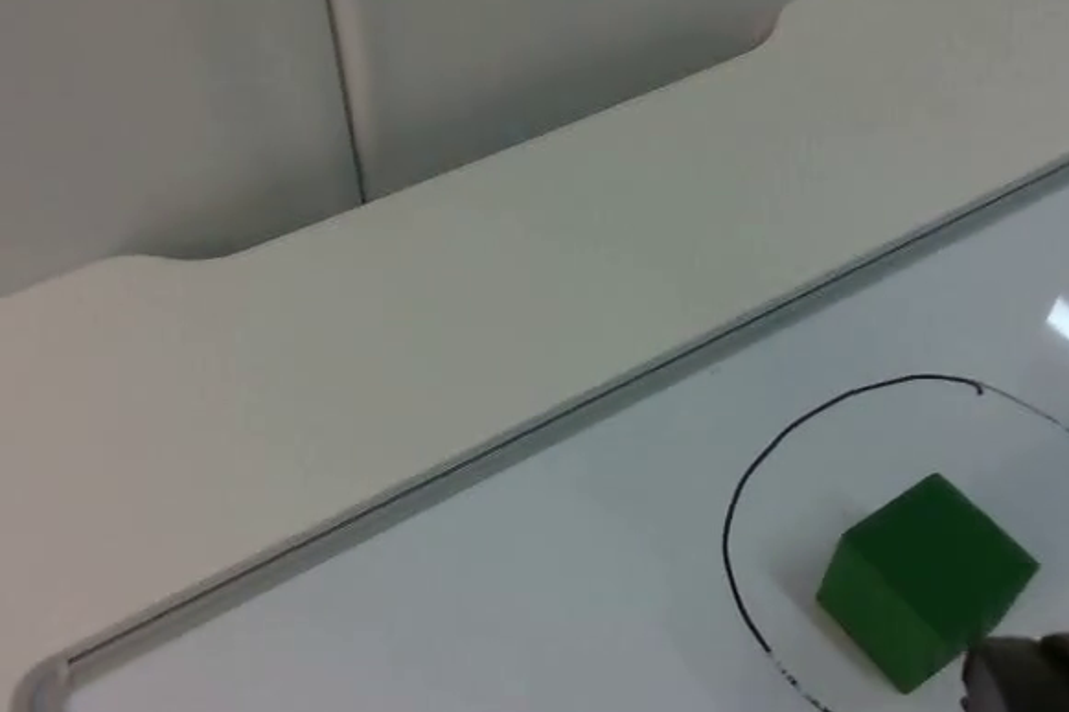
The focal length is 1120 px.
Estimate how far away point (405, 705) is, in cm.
41.7
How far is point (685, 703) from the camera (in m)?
0.419
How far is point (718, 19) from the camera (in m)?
0.715
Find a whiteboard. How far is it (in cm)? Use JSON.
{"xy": [521, 648], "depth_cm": 43.1}
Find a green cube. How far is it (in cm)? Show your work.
Pixel: (926, 574)
Edge pixels: (853, 640), (987, 517)
Size in the image = sqrt((987 - 853)**2 + (640 - 517)**2) = 182 px
Physical size ~ 6.8 cm
Distance from the camera = focal length * physical size / size in the image = 1120 * 6.8 / 182 = 41.8 cm
